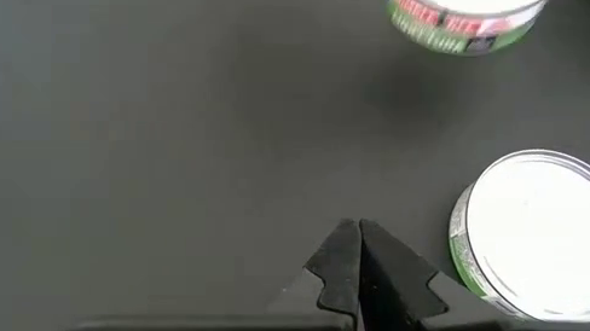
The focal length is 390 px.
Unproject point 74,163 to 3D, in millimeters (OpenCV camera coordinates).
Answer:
(-128, -1, 238)

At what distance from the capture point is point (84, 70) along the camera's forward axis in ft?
0.860

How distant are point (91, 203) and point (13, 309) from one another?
62 millimetres

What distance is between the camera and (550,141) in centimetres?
23.5

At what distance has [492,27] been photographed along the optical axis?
17.4 cm

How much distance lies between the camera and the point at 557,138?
0.774 feet

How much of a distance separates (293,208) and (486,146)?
0.126 meters

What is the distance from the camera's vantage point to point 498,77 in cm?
25.4

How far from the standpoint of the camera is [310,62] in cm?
26.1

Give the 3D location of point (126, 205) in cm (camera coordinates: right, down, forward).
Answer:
(-9.4, 2.3, 22.7)

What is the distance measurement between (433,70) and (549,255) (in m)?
0.136

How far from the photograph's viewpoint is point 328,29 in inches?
10.66

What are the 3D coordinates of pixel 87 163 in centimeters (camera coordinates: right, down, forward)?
(-12.1, -0.1, 23.8)

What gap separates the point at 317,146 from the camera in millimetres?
238

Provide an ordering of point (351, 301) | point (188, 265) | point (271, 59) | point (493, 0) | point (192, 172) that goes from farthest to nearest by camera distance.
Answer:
point (271, 59), point (192, 172), point (188, 265), point (493, 0), point (351, 301)

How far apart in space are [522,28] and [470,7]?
0.103 feet

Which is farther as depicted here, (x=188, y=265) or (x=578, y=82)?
(x=578, y=82)

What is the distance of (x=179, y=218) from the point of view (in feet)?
0.735

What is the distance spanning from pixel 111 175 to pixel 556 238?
0.241 meters

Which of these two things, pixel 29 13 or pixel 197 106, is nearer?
pixel 197 106

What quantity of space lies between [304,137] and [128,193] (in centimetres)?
10.6

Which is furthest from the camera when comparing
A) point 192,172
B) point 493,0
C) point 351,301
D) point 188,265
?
point 192,172

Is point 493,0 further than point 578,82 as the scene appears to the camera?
No
